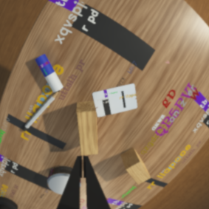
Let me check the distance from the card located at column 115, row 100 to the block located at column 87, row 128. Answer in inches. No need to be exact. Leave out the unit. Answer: 3
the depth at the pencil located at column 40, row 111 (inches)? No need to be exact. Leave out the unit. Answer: 11
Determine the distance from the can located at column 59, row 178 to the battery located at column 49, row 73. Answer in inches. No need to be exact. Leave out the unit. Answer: 9
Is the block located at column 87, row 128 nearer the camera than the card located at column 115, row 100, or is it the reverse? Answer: block
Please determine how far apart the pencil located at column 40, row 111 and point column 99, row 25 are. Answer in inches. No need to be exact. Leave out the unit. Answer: 8
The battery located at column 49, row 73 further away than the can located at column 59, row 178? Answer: No.
